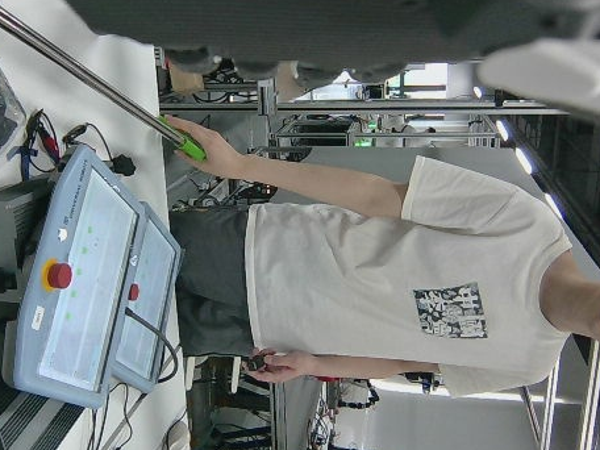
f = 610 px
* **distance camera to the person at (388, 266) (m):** 1.146
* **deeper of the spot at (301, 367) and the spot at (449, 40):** spot at (301, 367)
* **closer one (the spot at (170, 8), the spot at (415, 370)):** spot at (170, 8)
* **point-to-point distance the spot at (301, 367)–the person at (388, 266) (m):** 0.296
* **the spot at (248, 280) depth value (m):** 1.219
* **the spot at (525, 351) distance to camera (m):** 1.139
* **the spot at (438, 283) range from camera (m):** 1.125
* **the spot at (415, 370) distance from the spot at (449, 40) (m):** 1.243
